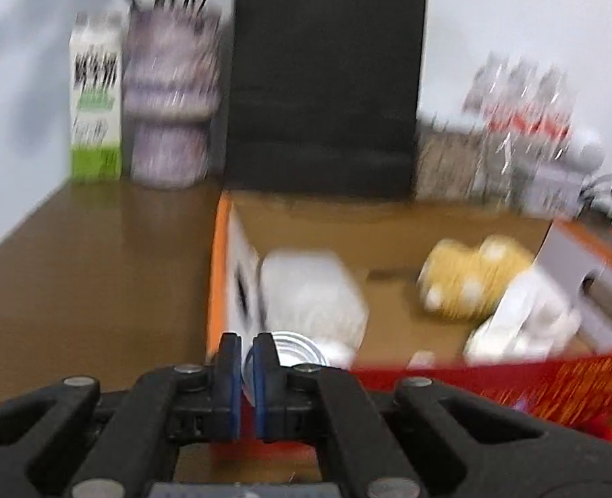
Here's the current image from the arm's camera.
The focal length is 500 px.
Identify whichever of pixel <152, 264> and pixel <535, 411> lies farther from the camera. Pixel <152, 264> is deeper.
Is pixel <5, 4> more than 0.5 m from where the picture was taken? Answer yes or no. yes
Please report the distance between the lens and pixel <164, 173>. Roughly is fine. Roughly 0.67 m.
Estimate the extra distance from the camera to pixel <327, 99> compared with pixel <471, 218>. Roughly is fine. I'd say 0.19 m.
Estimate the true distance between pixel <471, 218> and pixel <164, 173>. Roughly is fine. ~0.41 m
